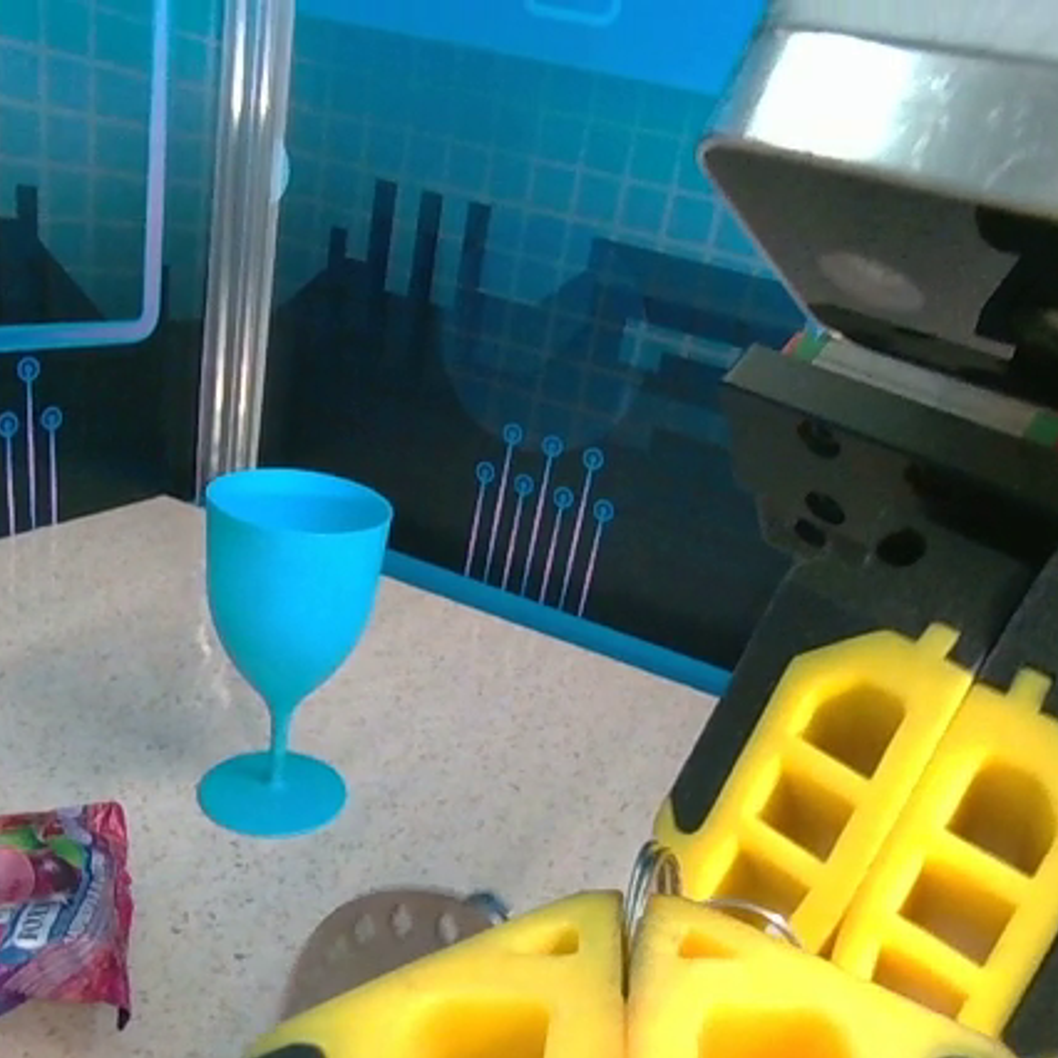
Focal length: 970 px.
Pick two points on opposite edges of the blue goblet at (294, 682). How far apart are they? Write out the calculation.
Actual size ≈ 18.2 cm
Edge pixels: (290, 834), (300, 471)
Size in pixels = √((300 - 290)² + (834 - 471)²) = 363 px
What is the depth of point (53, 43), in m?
0.636
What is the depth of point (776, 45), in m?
0.071
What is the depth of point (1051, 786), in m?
0.101
